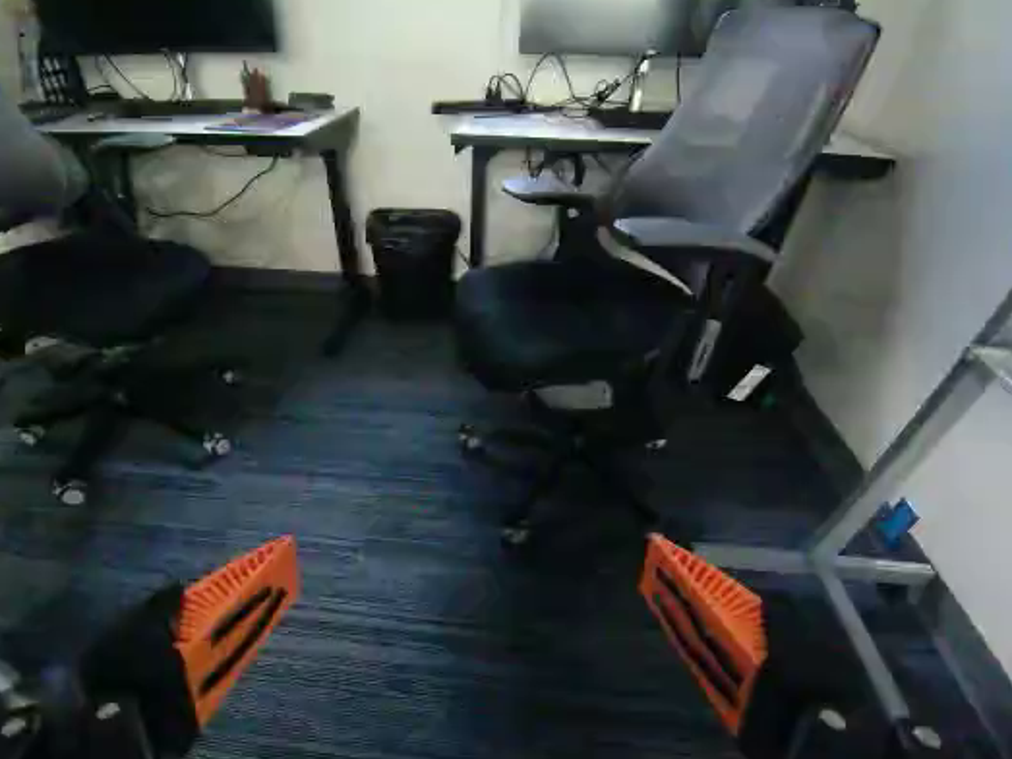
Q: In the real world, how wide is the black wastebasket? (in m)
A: 0.31m.
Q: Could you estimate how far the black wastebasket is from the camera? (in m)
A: 1.80m.
